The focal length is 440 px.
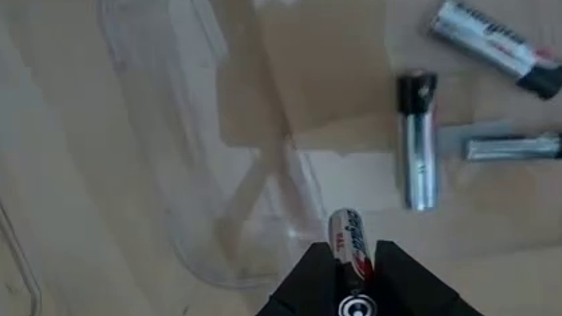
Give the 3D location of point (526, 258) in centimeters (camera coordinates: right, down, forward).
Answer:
(10.0, 4.1, 16.9)

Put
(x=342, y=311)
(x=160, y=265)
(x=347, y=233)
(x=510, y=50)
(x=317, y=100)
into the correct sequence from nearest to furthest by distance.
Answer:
(x=342, y=311) → (x=347, y=233) → (x=510, y=50) → (x=317, y=100) → (x=160, y=265)

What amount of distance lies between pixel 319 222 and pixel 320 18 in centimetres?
7.8

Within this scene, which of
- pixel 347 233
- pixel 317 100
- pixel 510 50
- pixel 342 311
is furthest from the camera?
pixel 317 100

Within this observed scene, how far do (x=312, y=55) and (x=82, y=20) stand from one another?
0.085 meters

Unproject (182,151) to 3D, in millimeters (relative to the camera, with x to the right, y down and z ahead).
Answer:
(-39, -2, 175)

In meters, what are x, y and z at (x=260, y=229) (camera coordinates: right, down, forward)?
(-0.008, 0.030, 0.180)

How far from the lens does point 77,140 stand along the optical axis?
17.9cm

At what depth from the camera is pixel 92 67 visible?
0.170 metres

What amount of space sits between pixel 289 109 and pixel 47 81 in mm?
94

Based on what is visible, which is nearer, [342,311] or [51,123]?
[342,311]

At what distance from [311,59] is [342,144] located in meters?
0.033

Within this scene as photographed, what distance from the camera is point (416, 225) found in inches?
6.73

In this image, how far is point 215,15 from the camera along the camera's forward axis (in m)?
0.159

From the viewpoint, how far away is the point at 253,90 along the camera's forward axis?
16.5cm

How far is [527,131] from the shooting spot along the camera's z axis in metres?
0.156

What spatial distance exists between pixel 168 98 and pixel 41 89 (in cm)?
5.1

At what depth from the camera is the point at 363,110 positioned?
0.530ft

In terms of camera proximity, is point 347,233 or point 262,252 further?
point 262,252

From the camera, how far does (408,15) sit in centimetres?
15.1

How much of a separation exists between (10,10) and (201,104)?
0.077m

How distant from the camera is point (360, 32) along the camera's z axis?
0.155 metres

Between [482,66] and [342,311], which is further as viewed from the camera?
[482,66]
